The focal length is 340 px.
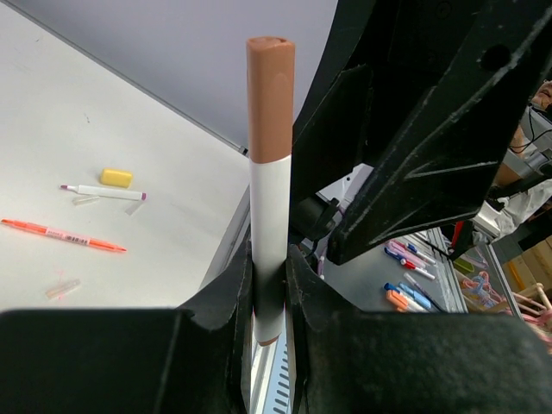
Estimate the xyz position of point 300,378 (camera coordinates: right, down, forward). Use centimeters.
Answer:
(0.4, 3.1, 6.3)

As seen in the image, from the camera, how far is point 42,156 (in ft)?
1.54

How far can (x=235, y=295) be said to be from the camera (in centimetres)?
8.9

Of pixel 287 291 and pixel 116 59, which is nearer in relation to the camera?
pixel 287 291

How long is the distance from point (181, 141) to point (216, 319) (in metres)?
0.64

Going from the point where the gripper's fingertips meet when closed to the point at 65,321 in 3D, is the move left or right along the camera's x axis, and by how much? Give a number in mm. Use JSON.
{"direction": "left", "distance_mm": 19}

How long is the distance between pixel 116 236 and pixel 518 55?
0.46m

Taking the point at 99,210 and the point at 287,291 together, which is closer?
the point at 287,291

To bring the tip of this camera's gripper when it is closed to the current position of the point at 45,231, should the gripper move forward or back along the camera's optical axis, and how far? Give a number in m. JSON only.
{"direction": "forward", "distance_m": 0.249}

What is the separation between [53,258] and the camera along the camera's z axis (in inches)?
15.27

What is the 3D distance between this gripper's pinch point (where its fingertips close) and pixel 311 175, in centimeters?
3.8

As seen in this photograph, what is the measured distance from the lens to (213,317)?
72 millimetres

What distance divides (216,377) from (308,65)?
74.3 cm

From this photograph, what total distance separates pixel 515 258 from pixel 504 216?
114.69 inches

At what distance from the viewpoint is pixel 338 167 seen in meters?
0.16

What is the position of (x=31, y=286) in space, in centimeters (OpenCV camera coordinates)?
(-26.4, 8.2, 35.7)

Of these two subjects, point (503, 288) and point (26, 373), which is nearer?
point (26, 373)

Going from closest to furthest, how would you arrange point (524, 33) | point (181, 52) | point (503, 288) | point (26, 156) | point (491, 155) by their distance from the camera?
point (524, 33)
point (491, 155)
point (26, 156)
point (181, 52)
point (503, 288)

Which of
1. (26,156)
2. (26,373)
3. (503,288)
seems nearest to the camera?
(26,373)

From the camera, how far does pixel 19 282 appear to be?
13.90 inches

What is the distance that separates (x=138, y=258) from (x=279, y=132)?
414 millimetres

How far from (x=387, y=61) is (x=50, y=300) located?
0.40 m

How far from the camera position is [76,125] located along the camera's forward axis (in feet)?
1.78

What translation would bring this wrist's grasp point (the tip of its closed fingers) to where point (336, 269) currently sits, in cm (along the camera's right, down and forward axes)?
(11.9, 9.8, 51.5)

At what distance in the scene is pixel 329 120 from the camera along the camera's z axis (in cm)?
13.5

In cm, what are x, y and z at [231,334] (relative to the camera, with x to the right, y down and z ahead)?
(-0.9, 2.4, 6.4)

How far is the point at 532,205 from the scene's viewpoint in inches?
51.93
